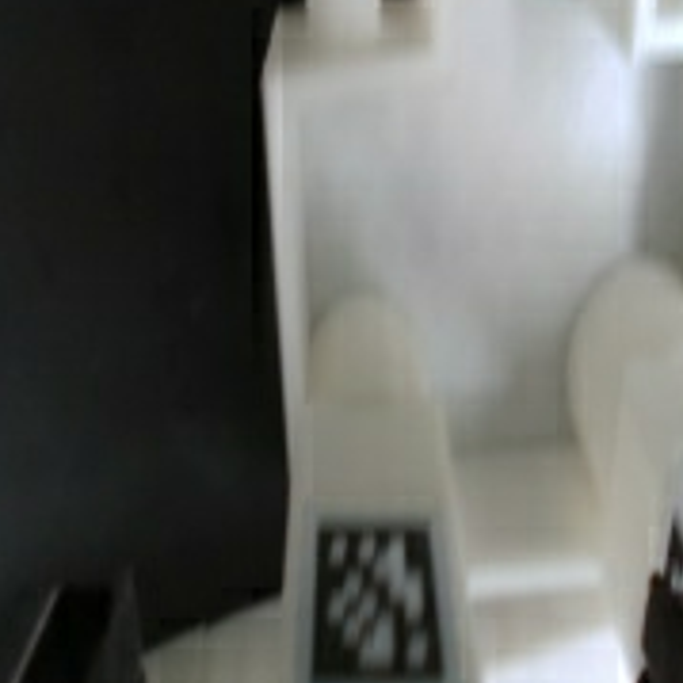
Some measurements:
Comparing the spot at pixel 417,433 and the spot at pixel 459,402, the smaller distance from the camera belongs to the spot at pixel 417,433.
The spot at pixel 562,539 sits 150 mm from the camera.
The scene depth at the spot at pixel 394,284 is 153 mm.
The distance from the spot at pixel 93,433 to the spot at pixel 562,539 is 124 mm.
The spot at pixel 93,433 is at a depth of 166 mm.
The spot at pixel 394,284 and the spot at pixel 13,433 are 106 mm apart.
Between the spot at pixel 459,402 and the spot at pixel 13,200, the distance is 116 mm.
